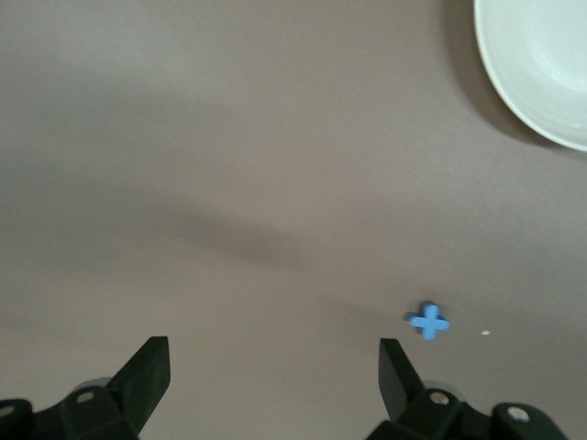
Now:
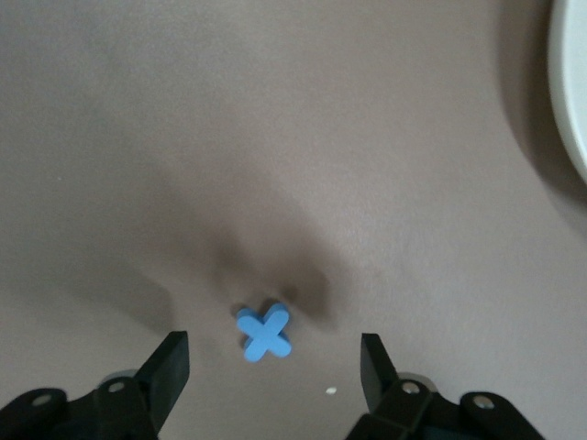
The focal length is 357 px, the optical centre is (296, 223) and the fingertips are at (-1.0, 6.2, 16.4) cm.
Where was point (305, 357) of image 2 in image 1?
[459, 321]
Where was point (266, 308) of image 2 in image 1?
[421, 308]
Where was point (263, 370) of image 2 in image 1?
[439, 340]
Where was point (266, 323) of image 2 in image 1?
[426, 316]
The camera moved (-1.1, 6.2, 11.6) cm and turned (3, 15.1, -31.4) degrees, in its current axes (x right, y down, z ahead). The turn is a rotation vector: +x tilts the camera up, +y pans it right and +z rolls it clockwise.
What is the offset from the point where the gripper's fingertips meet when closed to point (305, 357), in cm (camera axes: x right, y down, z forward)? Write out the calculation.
In image 1: (459, 321)
Lens distortion: small, but there's too little parallax to triangulate reliably
Depth by eye ≈ 17.8 cm
Right of the camera = (x - centre x) * depth / focal length = (305 - 296) * 17.8 / 357 = 0.4 cm
Down from the camera = (y - centre y) * depth / focal length = (357 - 223) * 17.8 / 357 = 6.7 cm
Offset = (right, down, depth) - fingertips = (0.4, 6.7, 17.8) - (-1.0, 6.2, 16.4) = (1.4, 0.5, 1.4) cm
Between the fingers? maybe
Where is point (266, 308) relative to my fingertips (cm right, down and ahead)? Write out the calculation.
In image 1: (421, 308)
Lens distortion: small
Without the rotation = (421, 308) rotated by (-3, -15.1, 31.4) degrees = (263, 351)
Shift in y = 351 - 308 = 43 px
Pixels from centre = 351 - 223 = 128 px
Depth = (focal length * move down - pixels from centre * move ahead) / shift = (357 * 6.2 - 128 * 11.6) / 43 = (2213.4 - 1484.8) / 43 = 728.6 / 43 = 16.9 cm
Right of the camera = (x - centre x) * depth / focal length = (266 - 296) * 16.9 / 357 = -1.4 cm
Down from the camera = (y - centre y) * depth / focal length = (308 - 223) * 16.9 / 357 = 4.0 cm
Offset = (right, down, depth) - fingertips = (-1.4, 4.0, 16.9) - (-1.0, 6.2, 16.4) = (-0.4, -2.2, 0.5) cm
Between the fingers? no
